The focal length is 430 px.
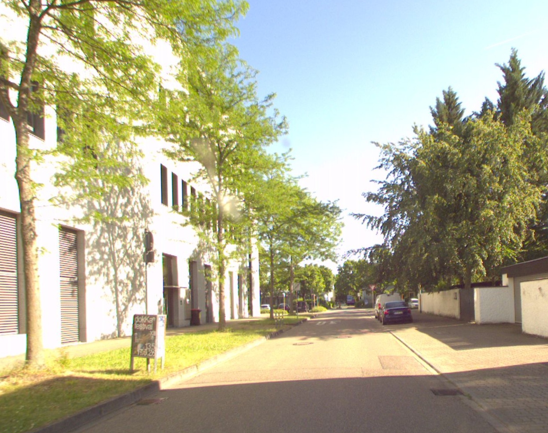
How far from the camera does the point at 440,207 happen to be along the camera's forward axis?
965 inches

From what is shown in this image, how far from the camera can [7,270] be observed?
14.9m

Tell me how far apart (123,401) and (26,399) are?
1.28 m

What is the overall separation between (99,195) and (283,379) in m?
5.04

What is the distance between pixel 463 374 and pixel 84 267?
15.3 m

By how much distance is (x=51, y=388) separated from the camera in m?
7.55

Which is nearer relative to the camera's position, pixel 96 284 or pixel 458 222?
pixel 96 284

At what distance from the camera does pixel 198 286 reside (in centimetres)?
3002

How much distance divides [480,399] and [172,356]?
8.30 meters

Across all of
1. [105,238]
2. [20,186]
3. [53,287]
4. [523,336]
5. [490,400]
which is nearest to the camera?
[490,400]

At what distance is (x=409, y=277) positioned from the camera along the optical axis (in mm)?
25202

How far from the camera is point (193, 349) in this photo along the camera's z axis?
42.4ft

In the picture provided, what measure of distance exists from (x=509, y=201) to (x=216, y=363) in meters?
15.6

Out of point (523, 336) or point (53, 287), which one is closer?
point (523, 336)

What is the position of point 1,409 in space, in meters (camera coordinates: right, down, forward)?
(-3.66, 2.63, 6.19)

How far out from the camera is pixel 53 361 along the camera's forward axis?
871 centimetres

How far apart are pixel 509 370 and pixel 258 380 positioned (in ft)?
16.5

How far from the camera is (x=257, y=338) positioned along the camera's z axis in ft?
56.1

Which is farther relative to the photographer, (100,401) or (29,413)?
(100,401)

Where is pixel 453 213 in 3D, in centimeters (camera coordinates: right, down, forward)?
(1042, -23, 2387)

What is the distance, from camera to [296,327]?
26.0 meters

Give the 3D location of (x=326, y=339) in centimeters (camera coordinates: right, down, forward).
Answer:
(205, 473, 1610)

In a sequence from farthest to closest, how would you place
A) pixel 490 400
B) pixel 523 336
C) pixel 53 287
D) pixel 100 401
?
1. pixel 53 287
2. pixel 523 336
3. pixel 100 401
4. pixel 490 400
